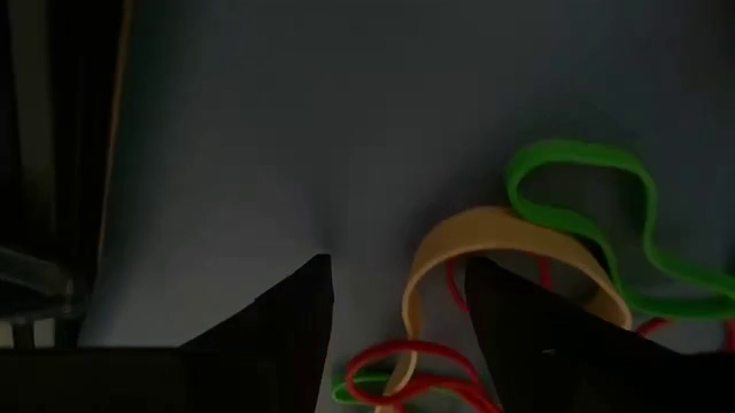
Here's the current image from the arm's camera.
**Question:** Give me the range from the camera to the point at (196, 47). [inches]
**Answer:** Seen from the camera, the point at (196, 47) lies at a depth of 3.3 inches.

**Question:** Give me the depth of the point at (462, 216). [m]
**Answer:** The distance from the camera to the point at (462, 216) is 0.102 metres.

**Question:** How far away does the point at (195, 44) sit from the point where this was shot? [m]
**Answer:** From where the picture was taken, the point at (195, 44) is about 0.083 metres away.

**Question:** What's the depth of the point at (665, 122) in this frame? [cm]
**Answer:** Looking through the camera, the point at (665, 122) is about 8.3 centimetres away.

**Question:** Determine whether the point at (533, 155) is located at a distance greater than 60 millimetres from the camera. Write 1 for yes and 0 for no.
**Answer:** 1

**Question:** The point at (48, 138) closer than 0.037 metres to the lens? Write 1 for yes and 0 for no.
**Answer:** 0

